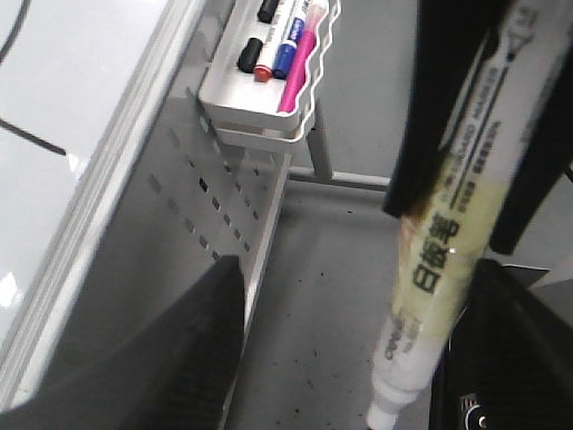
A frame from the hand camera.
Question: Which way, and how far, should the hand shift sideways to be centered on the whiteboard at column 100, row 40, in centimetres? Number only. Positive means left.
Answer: 12.9

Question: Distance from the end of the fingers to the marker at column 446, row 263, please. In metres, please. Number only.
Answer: 0.027

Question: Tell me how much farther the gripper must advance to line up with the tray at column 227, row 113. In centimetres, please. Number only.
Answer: 34.6

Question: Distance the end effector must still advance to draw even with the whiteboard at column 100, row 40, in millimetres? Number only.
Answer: 190

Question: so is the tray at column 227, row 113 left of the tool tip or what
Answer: yes

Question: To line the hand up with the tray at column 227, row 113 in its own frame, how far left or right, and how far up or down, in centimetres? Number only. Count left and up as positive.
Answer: [10.4, -6.9]

